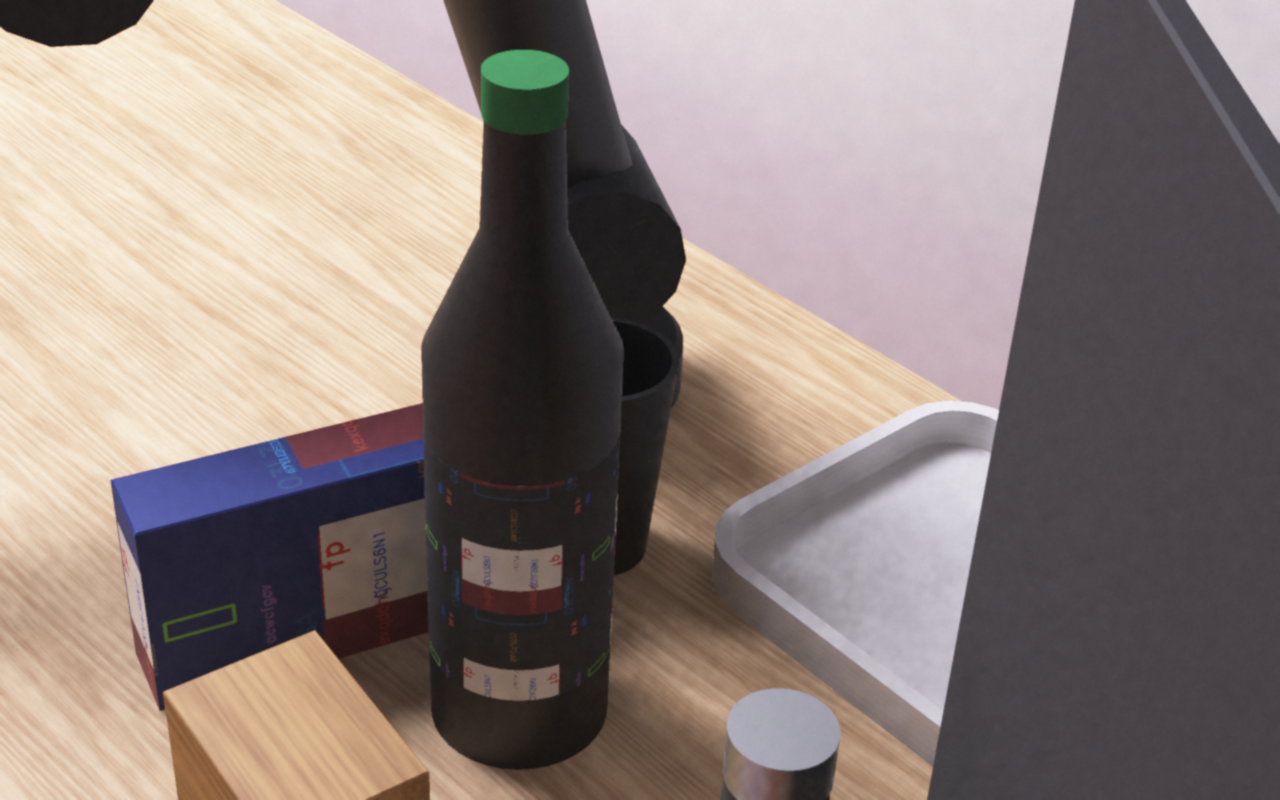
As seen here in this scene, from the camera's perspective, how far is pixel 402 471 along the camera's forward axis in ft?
2.683

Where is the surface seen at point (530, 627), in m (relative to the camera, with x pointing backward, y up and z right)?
(-0.766, -0.089, -0.043)

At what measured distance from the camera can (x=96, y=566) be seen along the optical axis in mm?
904

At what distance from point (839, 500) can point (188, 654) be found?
1.068 feet

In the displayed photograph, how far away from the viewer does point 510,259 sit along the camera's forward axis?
0.692 m

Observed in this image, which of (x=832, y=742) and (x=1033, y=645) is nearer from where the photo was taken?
(x=1033, y=645)

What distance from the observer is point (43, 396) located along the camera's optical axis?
3.311 feet

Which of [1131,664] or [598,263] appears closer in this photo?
[1131,664]

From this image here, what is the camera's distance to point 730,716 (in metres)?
0.519

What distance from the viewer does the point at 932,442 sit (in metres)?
1.002

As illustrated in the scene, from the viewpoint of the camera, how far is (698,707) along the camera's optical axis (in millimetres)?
846

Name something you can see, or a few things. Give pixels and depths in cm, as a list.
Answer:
- bottle (521, 450): 71.5 cm

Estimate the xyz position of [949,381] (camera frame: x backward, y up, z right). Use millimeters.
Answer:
(-1215, 11, 192)

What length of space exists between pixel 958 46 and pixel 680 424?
11.09 inches

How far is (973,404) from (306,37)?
23.58 inches

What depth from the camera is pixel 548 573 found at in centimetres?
75.2

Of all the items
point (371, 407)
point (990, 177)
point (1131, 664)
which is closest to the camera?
point (1131, 664)

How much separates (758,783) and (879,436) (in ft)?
1.567
